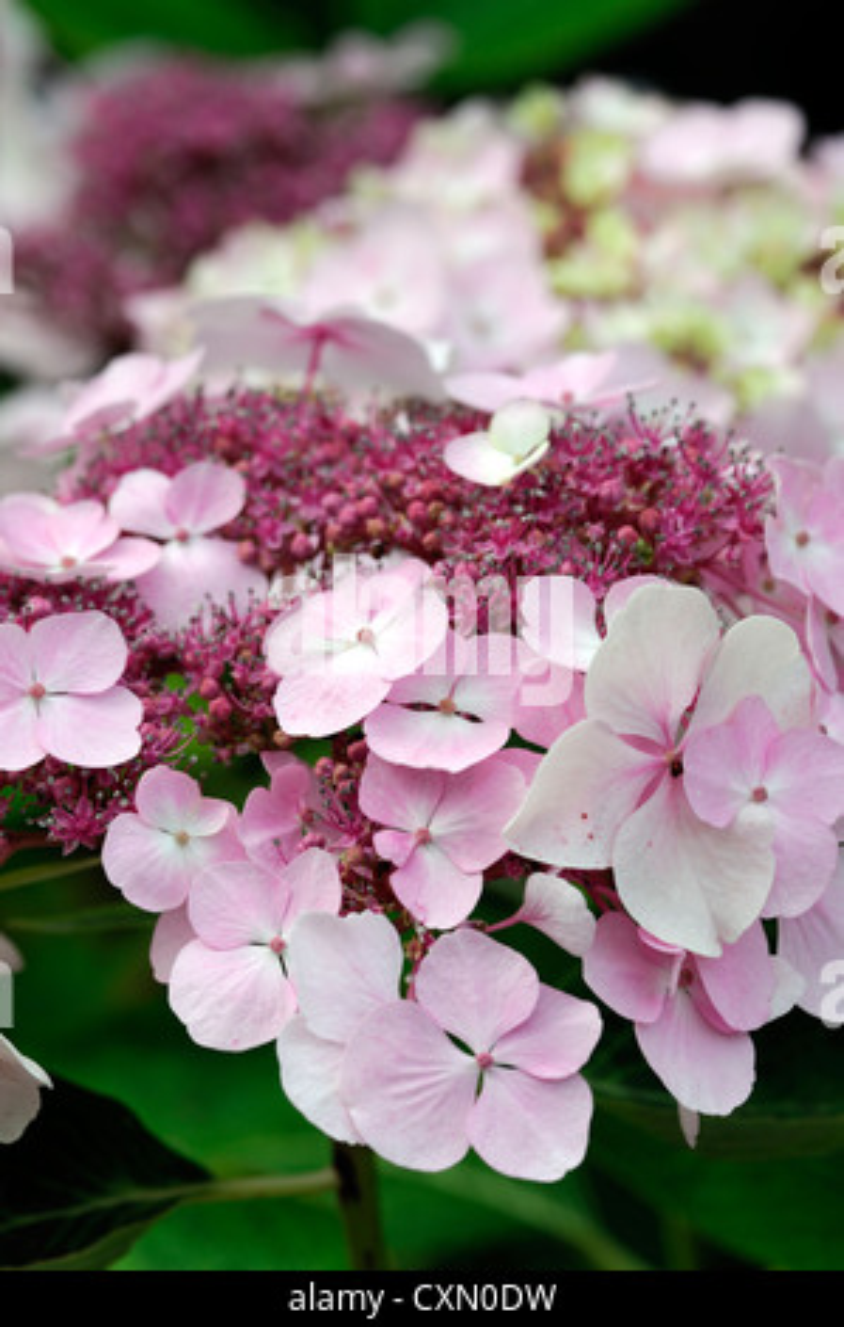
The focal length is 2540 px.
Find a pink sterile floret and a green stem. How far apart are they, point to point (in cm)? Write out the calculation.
Pink sterile floret: at (644, 766), depth ≈ 29.1 cm
Green stem: at (263, 1187), depth ≈ 35.0 cm
Offset in the image plane ≈ 7.7 cm
Depth offset = 35.0 - 29.1 = 5.9 cm
Straight-line distance = sqrt(offset in the image plane^2 + depth offset^2) = sqrt(7.7^2 + 5.9^2) = 9.7 cm
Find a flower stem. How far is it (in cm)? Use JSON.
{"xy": [359, 1207], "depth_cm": 34.2}
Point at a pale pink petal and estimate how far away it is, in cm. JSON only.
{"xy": [690, 873], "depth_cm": 29.0}
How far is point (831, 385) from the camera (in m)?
0.451
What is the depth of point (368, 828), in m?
0.296
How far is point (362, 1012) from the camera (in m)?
0.284
